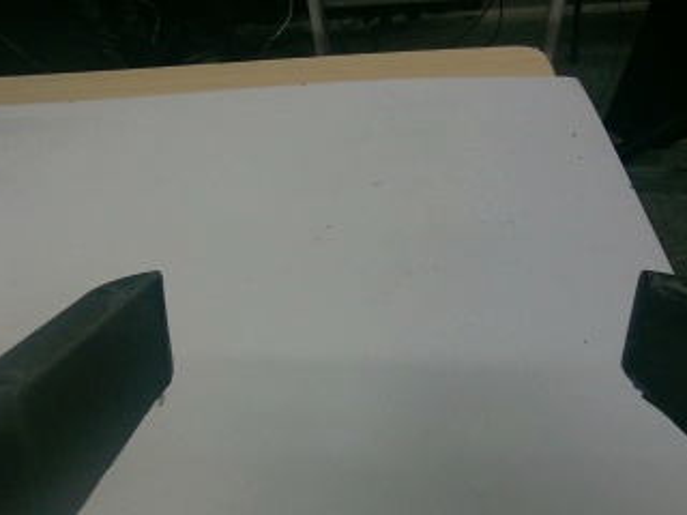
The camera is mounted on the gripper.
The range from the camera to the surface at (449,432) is 17.1 cm.
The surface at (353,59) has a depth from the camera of 42.3 cm.
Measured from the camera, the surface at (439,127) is 29.9 cm away.
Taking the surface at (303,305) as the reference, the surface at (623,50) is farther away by 128.4 cm.
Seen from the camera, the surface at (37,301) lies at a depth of 24.2 cm.
